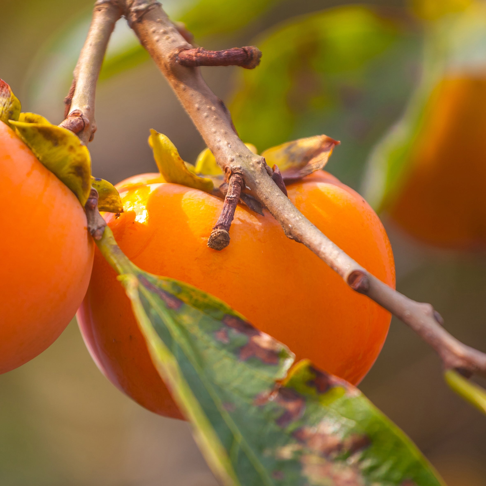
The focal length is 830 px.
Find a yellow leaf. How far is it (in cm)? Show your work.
Pixel: (59, 154)
Edge pixels: (24, 121), (90, 189)
Size in pixels = √((90 - 24)² + (189 - 121)²) = 95 px
Real size ≈ 2.0 cm
Distance from the camera = focal length × real size / size in pixels = 830 × 2.0 / 95 = 17.5 cm
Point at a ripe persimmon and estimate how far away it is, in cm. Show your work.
Pixel: (240, 277)
Edge pixels: (89, 285), (393, 270)
Size in pixels = √((393 - 89)² + (285 - 270)²) = 304 px
Real size ≈ 7.0 cm
Distance from the camera = focal length × real size / size in pixels = 830 × 7.0 / 304 = 19.1 cm
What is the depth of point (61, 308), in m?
0.178
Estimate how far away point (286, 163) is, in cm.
22.0
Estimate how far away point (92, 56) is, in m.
0.209
